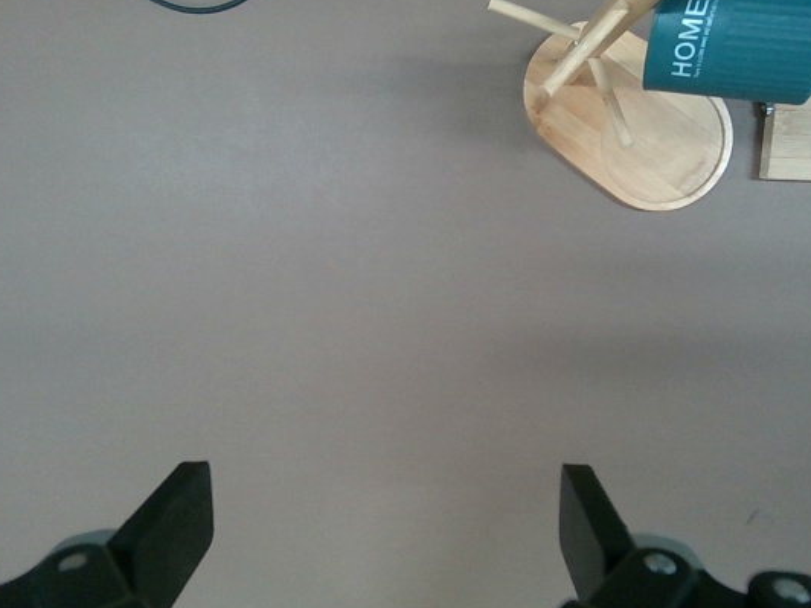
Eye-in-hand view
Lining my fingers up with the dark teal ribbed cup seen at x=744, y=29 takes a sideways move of 20 centimeters to the right.
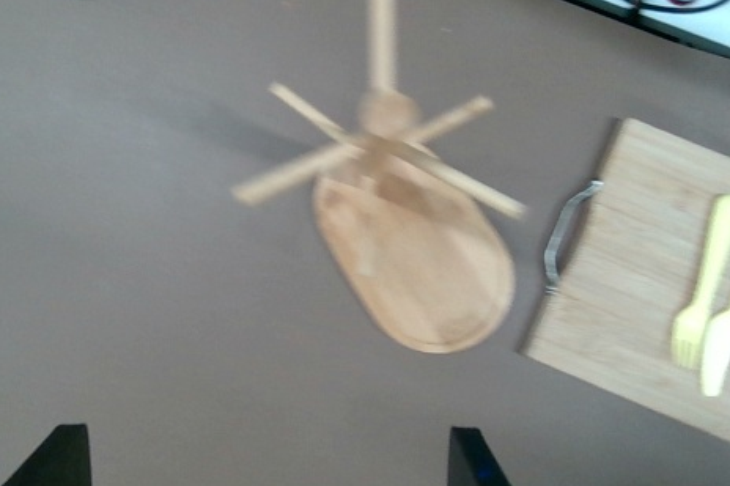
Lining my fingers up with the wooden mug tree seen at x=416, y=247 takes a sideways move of 11 centimeters to the right.
